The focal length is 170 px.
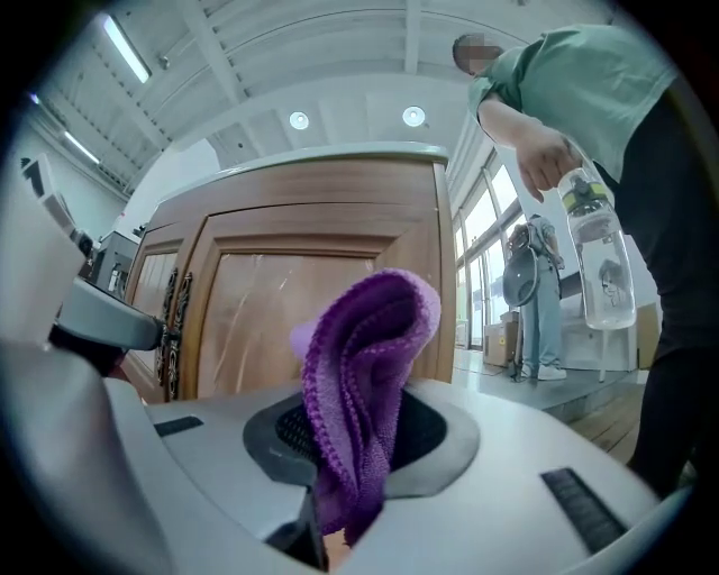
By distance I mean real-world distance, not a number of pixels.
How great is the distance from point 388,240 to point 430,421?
12.2 cm

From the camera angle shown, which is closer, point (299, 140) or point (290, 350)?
point (290, 350)

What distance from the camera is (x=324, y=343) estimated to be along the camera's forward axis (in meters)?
0.07

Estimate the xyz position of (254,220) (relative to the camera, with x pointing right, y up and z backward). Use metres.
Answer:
(-0.114, 0.072, -0.153)

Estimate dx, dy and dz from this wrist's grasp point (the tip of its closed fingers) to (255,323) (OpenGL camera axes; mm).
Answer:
(-86, 23, -24)

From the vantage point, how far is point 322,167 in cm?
16.2

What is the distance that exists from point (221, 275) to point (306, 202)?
0.12 m

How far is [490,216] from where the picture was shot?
315.6cm

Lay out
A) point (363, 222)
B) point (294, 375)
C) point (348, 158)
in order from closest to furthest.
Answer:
point (294, 375) → point (363, 222) → point (348, 158)

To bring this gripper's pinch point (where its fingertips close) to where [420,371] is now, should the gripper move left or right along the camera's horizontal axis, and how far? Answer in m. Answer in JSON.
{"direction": "right", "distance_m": 0.046}

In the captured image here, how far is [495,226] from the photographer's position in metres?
2.88

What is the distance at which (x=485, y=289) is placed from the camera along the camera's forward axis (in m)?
3.22

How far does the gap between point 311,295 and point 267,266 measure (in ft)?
0.18

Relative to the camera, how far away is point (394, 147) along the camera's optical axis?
15.4 centimetres

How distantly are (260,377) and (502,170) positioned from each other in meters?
4.77

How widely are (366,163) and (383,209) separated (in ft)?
0.23

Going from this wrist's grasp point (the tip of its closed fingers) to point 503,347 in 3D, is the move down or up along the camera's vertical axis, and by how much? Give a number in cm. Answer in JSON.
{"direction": "down", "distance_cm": 54.7}

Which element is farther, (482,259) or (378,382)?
(482,259)

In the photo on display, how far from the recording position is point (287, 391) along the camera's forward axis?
72mm

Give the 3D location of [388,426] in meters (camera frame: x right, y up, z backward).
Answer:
(0.013, -0.071, -0.074)

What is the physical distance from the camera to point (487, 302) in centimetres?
310.6

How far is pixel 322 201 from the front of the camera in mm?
149

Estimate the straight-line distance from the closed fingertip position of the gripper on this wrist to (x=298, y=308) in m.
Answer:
0.06

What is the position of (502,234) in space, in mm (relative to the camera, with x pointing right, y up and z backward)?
(2785, 1109, -2746)

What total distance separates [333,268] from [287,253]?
1.87 inches

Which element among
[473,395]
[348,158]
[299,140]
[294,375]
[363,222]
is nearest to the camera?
[473,395]

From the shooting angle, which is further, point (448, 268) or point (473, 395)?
point (448, 268)
